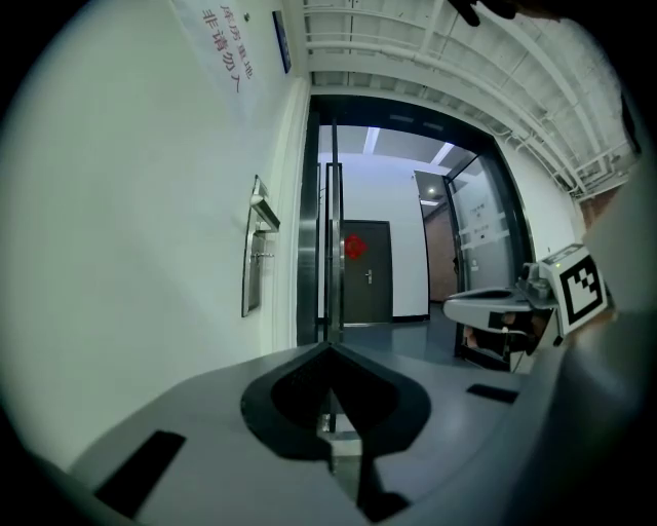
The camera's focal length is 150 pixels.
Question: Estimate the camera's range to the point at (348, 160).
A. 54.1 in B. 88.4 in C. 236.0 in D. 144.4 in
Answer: D

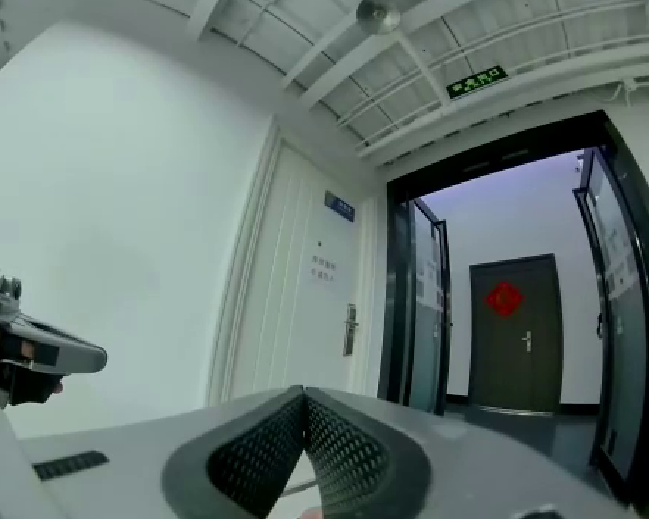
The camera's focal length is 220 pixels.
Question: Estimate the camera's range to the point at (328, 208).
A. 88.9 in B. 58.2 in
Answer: B

